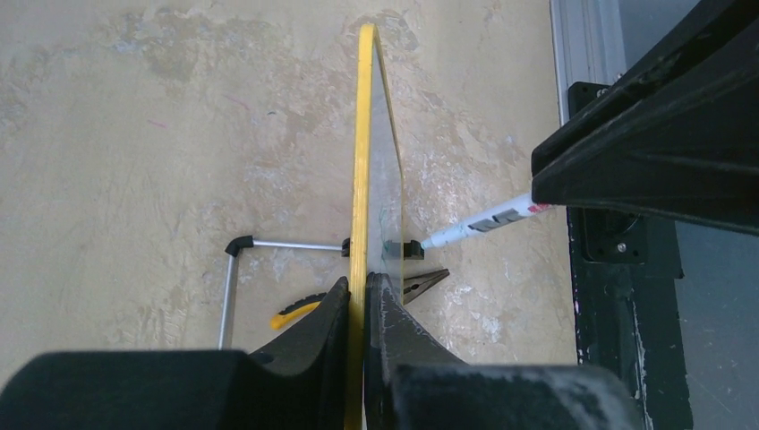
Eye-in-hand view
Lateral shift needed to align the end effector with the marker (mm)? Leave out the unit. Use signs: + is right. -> 65
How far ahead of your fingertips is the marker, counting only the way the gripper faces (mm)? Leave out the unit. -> 31
